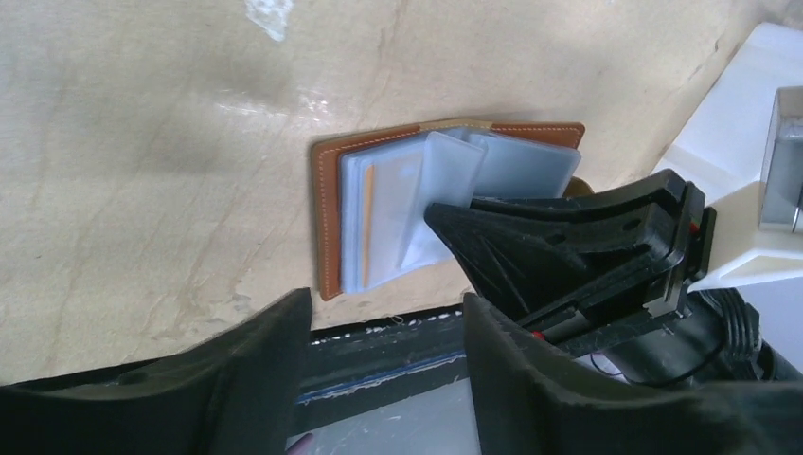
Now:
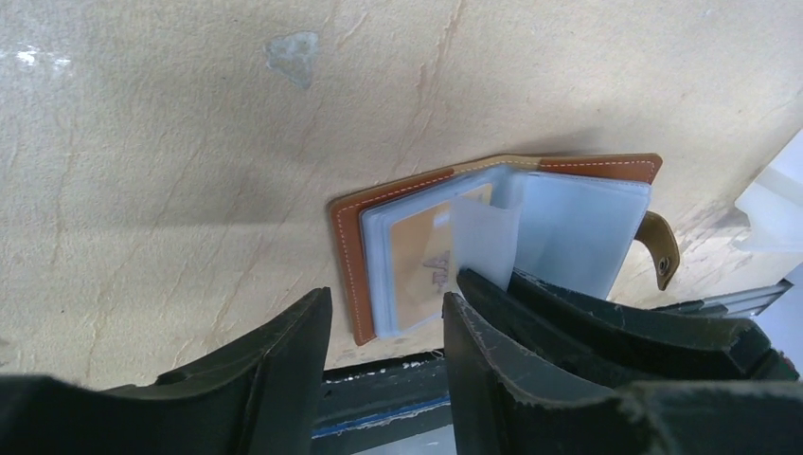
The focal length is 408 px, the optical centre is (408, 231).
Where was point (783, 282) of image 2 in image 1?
hidden
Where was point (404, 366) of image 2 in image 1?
[367, 331]
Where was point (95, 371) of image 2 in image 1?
[66, 326]
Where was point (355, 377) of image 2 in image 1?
[322, 341]
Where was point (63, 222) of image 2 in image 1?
[47, 159]
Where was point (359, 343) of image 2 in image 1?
[325, 298]
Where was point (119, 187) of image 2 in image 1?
[105, 126]
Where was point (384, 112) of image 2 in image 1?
[349, 69]
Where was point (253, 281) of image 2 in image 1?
[227, 232]
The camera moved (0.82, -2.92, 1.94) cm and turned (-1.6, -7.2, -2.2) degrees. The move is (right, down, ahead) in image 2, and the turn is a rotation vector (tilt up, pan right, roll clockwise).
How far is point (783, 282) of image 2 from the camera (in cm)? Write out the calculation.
In image 1: hidden, so can't triangulate
Depth by eye ≈ 63.6 cm
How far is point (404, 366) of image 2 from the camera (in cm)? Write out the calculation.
In image 1: (367, 331)
Lens distortion: small
Corrected for the turn = (367, 331) rotated by (1.6, 7.2, 2.2) degrees = (415, 318)
Disparity in y = 318 - 366 = -48 px
Pixels from centre = 318 - 231 = 87 px
Depth = (focal length × move down - pixels from centre × move ahead) / disparity = (408 × (-2.92) - 87 × 1.94) / (-48) = (-1191.36 - 168.78) / (-48) = -1360.14 / (-48) = 28.3 cm
